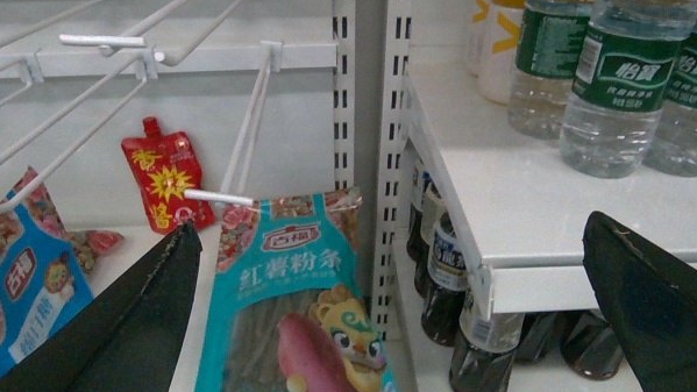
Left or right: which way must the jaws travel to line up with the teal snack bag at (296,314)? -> left
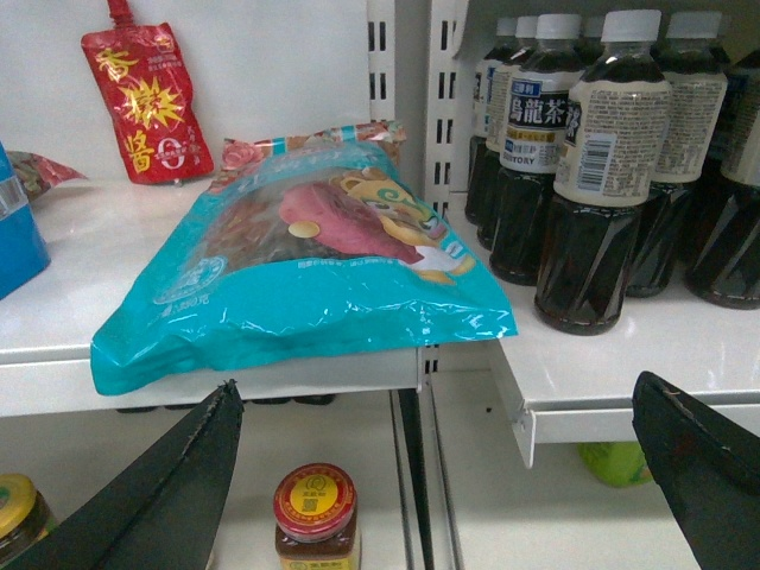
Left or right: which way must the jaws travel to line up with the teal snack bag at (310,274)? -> left
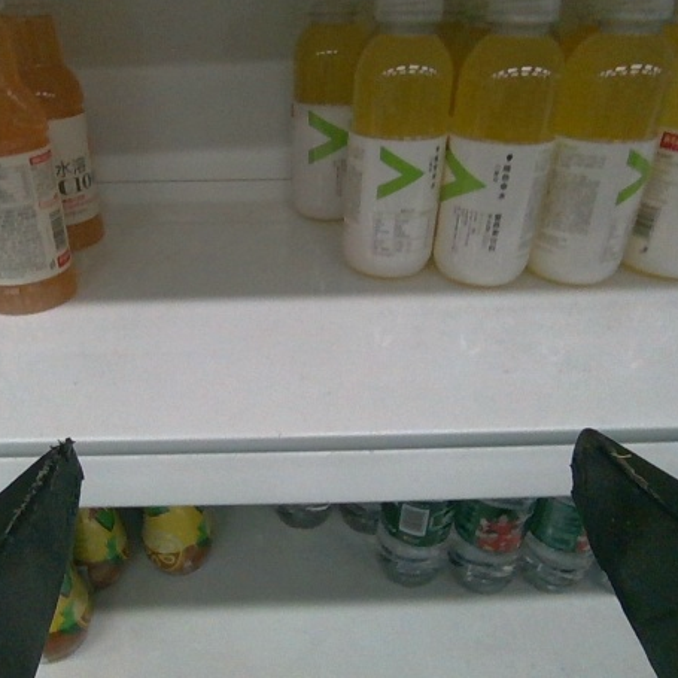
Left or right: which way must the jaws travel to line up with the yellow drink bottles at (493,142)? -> right
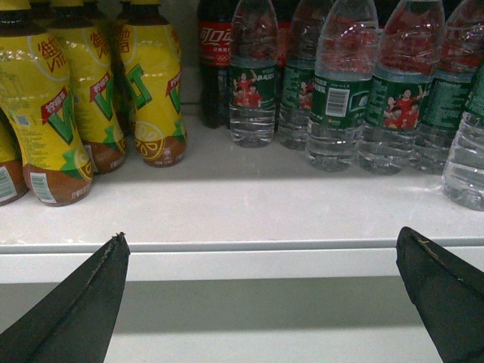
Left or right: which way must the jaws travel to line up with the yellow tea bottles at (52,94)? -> left
